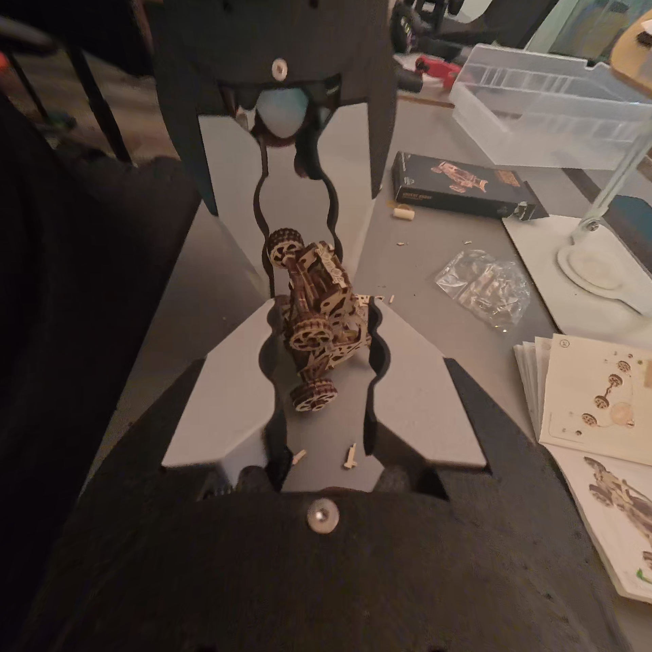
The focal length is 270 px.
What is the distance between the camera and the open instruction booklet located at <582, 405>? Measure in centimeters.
The open instruction booklet located at <582, 405> sits 21.4 centimeters from the camera.

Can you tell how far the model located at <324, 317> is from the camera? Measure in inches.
The distance from the camera to the model located at <324, 317> is 5.4 inches.

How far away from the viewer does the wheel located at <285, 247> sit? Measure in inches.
From the viewpoint of this photo, the wheel located at <285, 247> is 6.1 inches away.

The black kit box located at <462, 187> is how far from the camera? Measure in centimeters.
From where the picture was taken, the black kit box located at <462, 187> is about 36.3 centimeters away.

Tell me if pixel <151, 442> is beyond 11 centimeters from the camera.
no

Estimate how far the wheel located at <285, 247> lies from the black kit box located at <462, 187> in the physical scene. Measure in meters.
The segment joining the black kit box located at <462, 187> and the wheel located at <285, 247> has a length of 0.322 meters.

